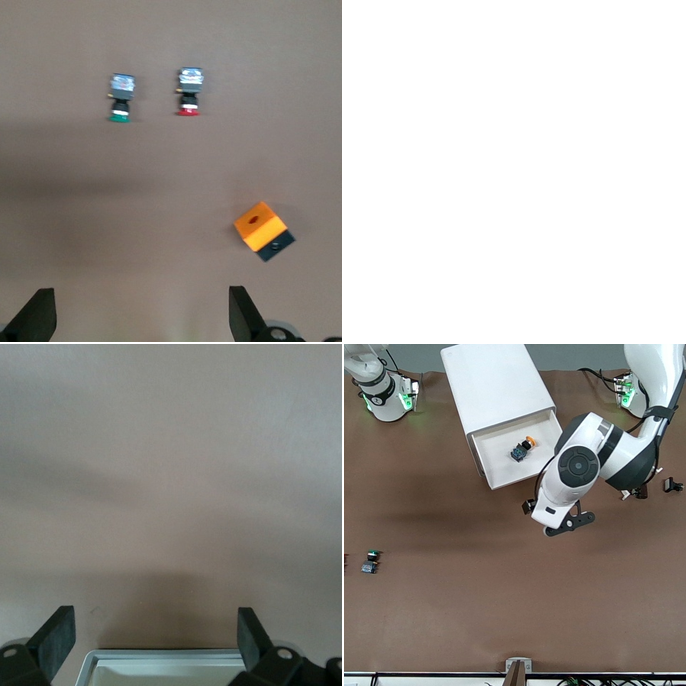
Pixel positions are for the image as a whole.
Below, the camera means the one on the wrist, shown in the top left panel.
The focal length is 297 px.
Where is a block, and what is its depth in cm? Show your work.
Pixel: (262, 231)
Edges: (247, 210), (278, 250)
Size in pixels = √((278 − 247)² + (250 − 210)²) = 51 px
Actual size ≈ 9.3 cm
Depth = focal length × actual size / size in pixels = 297 × 9.3 / 51 = 54.2 cm
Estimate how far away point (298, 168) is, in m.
0.563
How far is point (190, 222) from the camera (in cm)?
59.3
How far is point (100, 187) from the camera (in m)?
0.567
